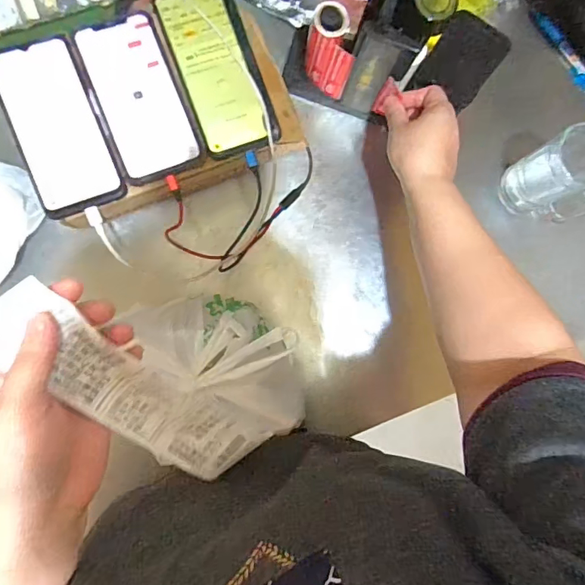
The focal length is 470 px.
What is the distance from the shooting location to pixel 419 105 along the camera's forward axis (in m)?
0.49

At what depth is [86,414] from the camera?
0.30 m

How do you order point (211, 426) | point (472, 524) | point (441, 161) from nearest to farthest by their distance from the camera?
point (472, 524) → point (211, 426) → point (441, 161)

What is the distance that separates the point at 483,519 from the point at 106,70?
478mm

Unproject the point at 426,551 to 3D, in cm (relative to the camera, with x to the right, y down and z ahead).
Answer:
(6.7, 12.8, 22.8)

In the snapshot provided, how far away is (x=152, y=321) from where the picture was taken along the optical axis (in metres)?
0.44

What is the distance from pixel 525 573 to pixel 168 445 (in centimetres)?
24.3

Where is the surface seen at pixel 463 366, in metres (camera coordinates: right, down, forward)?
(0.142, 0.061, 0.384)

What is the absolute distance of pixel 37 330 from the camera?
0.27 metres

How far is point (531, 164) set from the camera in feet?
1.75

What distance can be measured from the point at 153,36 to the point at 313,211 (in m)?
0.24

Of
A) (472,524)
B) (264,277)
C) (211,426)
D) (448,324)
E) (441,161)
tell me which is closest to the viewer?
(472,524)

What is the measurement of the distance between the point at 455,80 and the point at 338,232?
0.21 m

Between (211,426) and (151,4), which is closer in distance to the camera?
(211,426)

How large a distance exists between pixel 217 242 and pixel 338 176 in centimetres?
16.6

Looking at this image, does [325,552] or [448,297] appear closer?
[325,552]

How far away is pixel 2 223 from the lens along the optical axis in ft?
1.58

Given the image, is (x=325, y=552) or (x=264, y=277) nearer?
(x=325, y=552)

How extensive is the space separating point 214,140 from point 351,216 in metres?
0.19

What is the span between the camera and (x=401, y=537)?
0.24 m

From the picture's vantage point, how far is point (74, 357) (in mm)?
297

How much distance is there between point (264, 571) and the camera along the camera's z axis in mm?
252

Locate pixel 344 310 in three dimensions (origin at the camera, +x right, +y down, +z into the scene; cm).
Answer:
(6.2, 2.1, 55.9)
